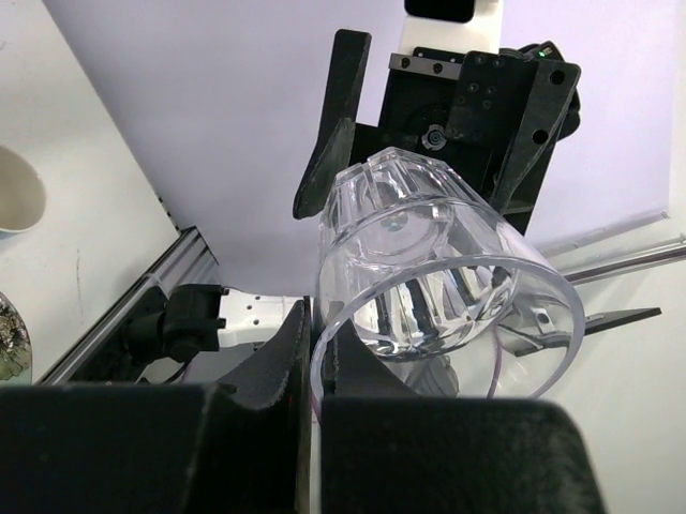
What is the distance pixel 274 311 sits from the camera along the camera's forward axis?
540 millimetres

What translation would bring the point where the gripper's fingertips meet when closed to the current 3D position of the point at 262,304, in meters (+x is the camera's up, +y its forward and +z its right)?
(-0.040, 0.392, -0.096)

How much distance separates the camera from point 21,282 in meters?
0.455

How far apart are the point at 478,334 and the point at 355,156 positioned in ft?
0.519

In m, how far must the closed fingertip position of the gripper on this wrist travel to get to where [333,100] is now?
0.140

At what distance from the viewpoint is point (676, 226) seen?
812mm

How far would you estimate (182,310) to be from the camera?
518 mm

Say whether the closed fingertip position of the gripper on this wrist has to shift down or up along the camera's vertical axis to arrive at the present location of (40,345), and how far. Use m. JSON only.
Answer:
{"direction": "down", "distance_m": 0.076}

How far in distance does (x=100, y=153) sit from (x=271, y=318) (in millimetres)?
373

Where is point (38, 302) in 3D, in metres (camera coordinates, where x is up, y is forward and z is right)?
(-0.048, 0.467, -0.342)

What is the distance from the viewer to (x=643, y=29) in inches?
25.13

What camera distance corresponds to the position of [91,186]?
1.941 feet

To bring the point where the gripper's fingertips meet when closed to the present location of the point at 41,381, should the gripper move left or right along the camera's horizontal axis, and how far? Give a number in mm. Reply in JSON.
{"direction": "left", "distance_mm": 318}

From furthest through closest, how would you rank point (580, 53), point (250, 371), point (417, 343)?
point (580, 53)
point (417, 343)
point (250, 371)

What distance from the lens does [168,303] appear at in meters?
0.534

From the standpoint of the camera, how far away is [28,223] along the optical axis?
375 mm

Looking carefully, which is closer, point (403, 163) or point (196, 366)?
point (403, 163)

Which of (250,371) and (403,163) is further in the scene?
(403,163)

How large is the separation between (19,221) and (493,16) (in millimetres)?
417

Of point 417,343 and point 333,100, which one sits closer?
point 417,343

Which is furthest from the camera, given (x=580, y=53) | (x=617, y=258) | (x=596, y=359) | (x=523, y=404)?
(x=596, y=359)

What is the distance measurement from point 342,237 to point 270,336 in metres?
0.435

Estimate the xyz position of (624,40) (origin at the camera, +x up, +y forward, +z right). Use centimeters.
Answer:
(34.2, 64.5, 44.0)

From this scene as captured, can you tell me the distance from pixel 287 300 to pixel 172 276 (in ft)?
0.855

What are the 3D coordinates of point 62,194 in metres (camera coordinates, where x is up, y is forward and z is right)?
(0.085, 0.539, -0.362)

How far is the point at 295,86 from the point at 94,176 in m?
0.330

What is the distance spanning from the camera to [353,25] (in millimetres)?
621
